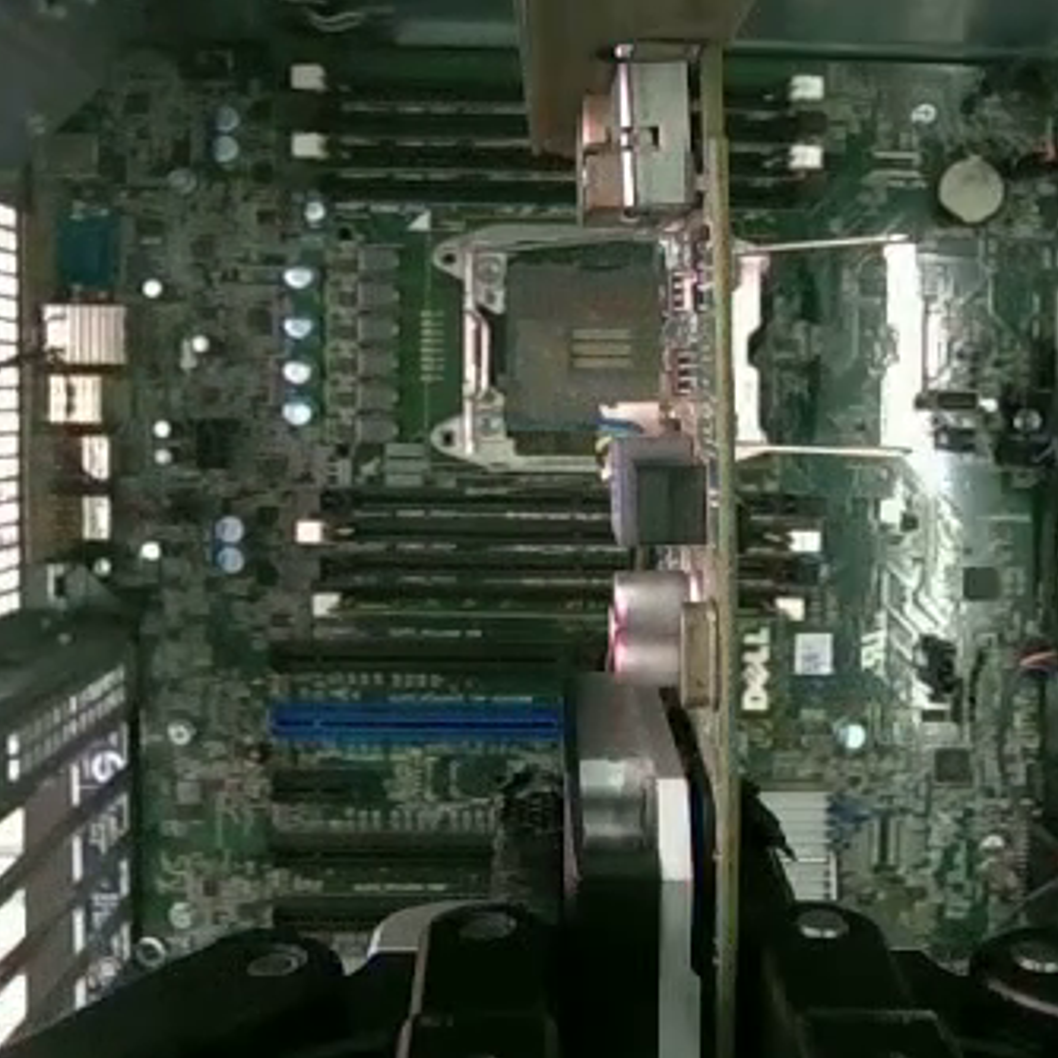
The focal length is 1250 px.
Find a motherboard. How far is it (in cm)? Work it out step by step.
Pixel: (353, 356)
Edges: (55, 497), (1031, 497)
Apparent size = 1031 - 55 = 976 px
True size: about 29.8 cm
Depth = focal length * true size / apparent size = 1250 * 29.8 / 976 = 38.2 cm
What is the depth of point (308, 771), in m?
0.389
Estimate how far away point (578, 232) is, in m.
0.382
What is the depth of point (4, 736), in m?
0.290
